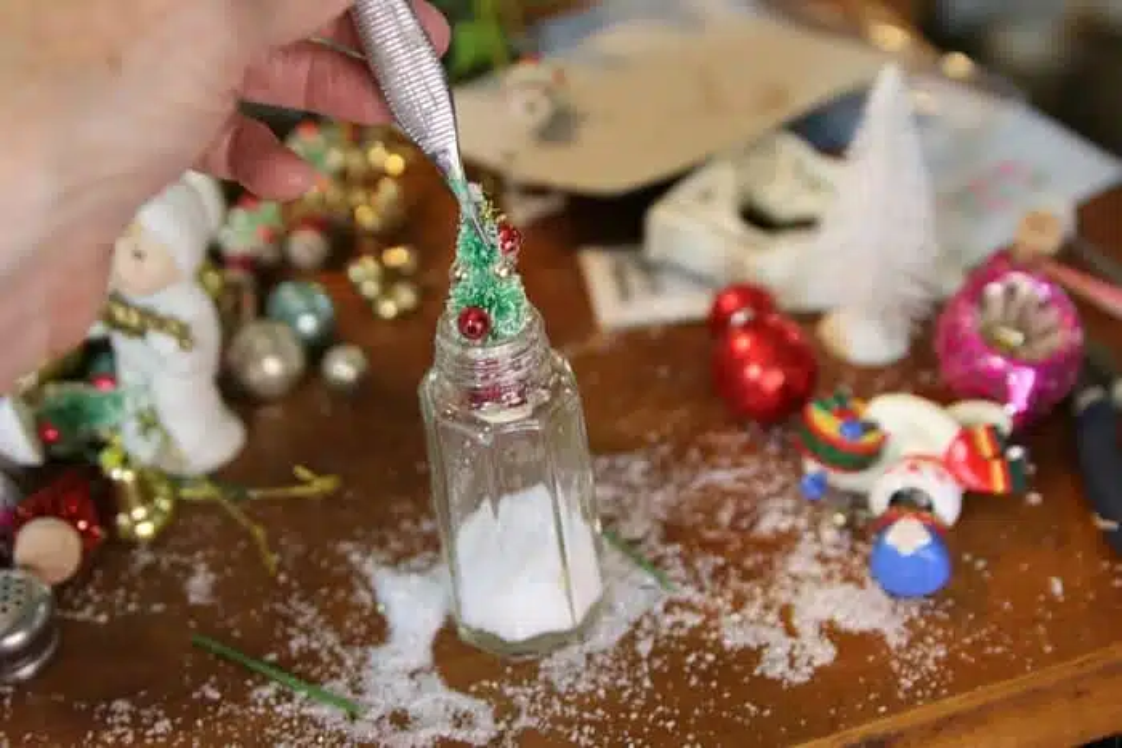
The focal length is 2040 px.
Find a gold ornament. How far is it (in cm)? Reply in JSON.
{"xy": [138, 497], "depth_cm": 56.6}
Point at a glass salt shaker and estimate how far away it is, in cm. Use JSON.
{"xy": [513, 490], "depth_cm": 51.5}
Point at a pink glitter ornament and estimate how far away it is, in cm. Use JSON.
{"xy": [1010, 340], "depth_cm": 56.8}
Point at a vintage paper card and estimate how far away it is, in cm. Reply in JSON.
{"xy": [667, 104], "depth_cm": 69.0}
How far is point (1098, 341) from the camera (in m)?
0.59
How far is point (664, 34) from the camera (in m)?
0.74
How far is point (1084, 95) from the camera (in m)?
0.87
